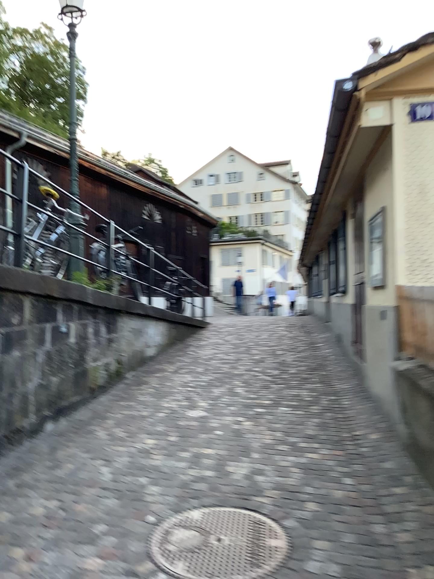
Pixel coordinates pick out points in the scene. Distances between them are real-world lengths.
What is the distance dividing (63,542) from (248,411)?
2.52m

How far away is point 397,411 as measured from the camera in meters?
3.51

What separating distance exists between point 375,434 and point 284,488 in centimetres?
128

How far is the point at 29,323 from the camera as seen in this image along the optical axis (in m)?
4.05

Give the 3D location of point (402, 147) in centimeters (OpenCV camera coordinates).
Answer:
(155, -113, 402)

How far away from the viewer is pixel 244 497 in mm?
2947

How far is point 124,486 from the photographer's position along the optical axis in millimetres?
3100

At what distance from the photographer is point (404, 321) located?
146 inches

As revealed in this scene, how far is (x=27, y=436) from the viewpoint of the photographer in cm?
397

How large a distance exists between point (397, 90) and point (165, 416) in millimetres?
3537

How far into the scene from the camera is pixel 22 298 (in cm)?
396

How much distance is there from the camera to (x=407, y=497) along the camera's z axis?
289 cm

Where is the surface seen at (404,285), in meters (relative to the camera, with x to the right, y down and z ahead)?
(1.54, 0.01, 3.93)

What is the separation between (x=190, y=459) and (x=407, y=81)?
350cm

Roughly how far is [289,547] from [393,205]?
113 inches

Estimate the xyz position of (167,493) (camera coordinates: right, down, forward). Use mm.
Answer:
(-304, 1307, 3008)

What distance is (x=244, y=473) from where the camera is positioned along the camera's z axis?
3.30m

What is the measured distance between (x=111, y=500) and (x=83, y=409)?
1.96 m
